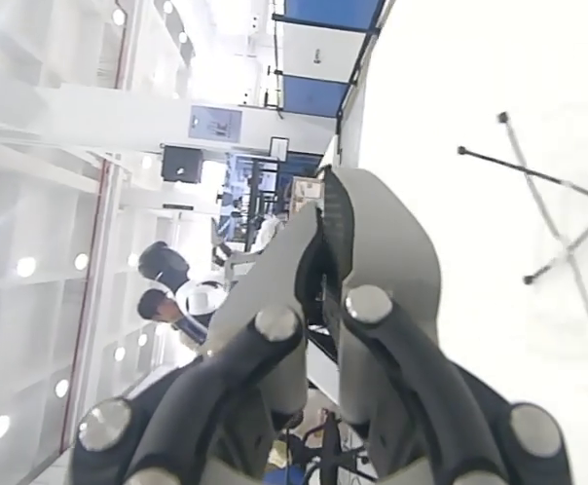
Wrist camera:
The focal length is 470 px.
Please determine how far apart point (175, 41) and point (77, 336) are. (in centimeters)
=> 450 centimeters.
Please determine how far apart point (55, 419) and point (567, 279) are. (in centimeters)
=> 743 centimeters.
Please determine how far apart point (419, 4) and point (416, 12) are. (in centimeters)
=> 1 centimeter.
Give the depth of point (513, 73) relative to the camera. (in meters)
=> 0.27 meters.
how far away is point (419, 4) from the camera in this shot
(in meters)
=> 0.54 meters.
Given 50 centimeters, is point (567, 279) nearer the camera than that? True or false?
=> True.
